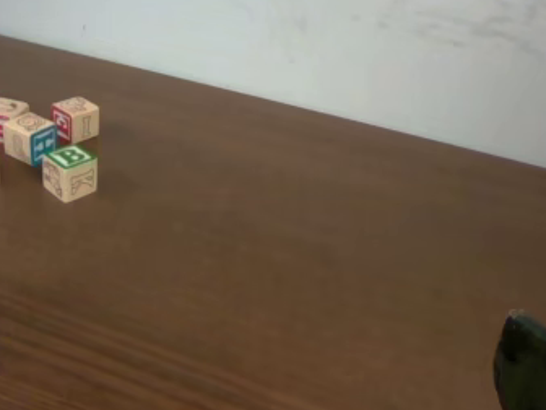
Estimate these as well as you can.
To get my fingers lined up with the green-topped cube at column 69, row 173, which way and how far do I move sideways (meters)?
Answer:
0.131 left
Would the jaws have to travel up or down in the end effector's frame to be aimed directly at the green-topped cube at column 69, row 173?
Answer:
down
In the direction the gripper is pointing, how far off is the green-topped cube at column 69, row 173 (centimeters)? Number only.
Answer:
27.9
